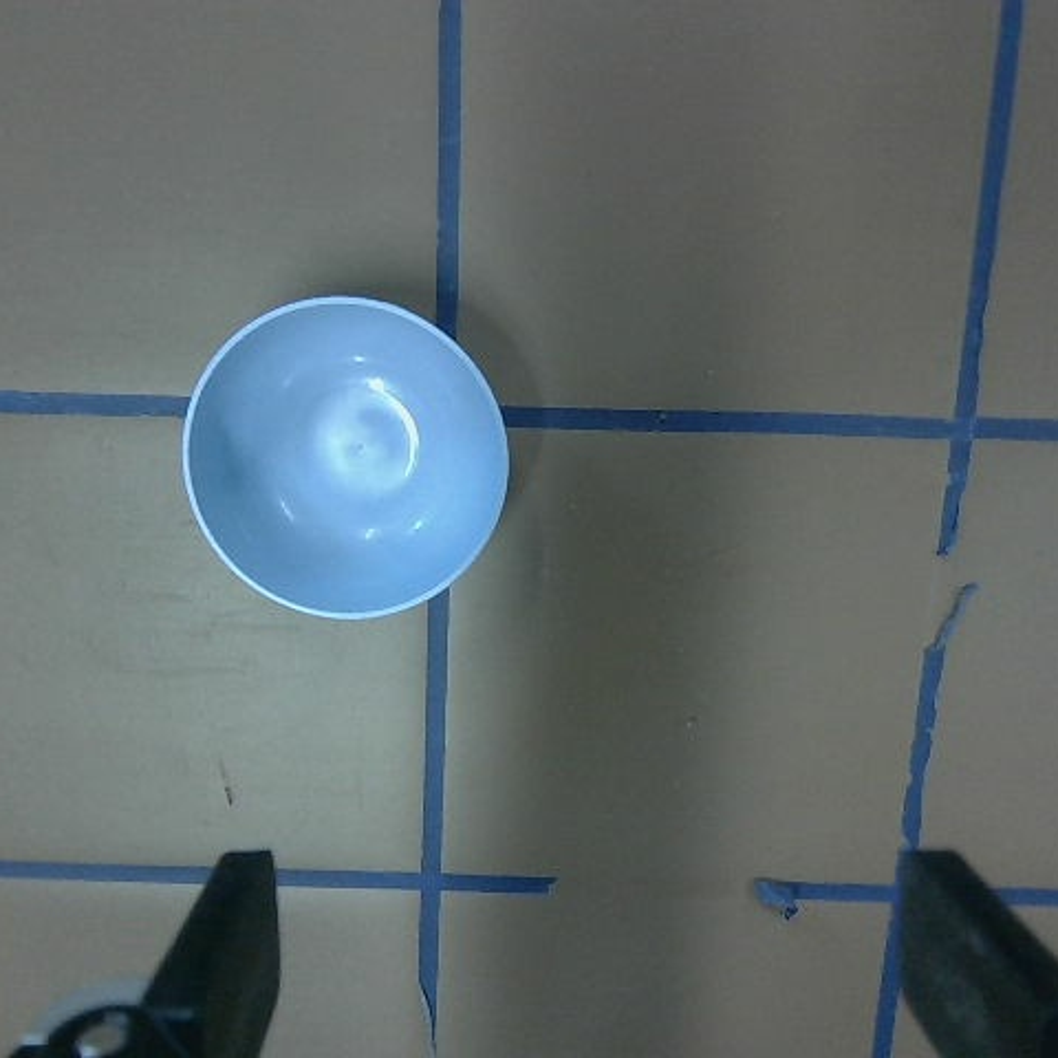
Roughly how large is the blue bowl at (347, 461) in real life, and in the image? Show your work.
Real size ≈ 13.7 cm
Opposite edges: (228, 342), (459, 572)
Apparent size = √((459 − 228)² + (572 − 342)²) = 326 px
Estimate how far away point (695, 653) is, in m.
0.500
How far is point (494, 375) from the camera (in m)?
0.476
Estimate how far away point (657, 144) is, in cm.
45.2
